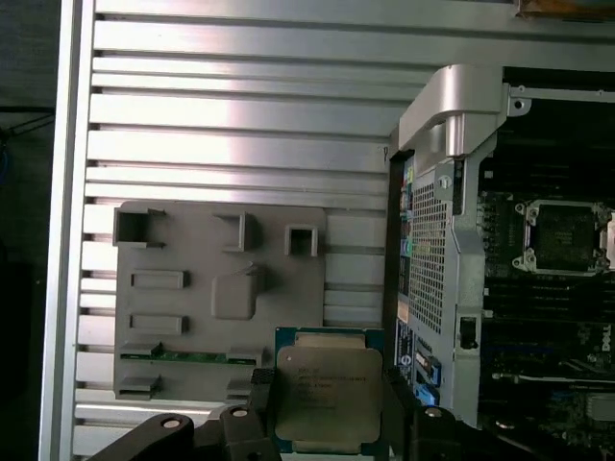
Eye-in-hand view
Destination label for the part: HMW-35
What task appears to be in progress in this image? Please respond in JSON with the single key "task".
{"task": "handling a processor with a gripper beside an open computer chassis"}
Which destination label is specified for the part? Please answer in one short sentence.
The specified destination label is HMW-35.
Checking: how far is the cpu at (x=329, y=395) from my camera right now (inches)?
I'd say 6 inches.
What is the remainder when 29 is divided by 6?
The remainder is five.
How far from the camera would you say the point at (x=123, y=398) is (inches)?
The point at (x=123, y=398) sits about 15 inches away.
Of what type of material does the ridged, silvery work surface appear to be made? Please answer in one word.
Metal
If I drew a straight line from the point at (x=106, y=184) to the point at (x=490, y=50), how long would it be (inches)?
About 17 inches.
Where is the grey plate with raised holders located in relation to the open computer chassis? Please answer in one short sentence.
The grey plate is to the left of the open computer chassis.
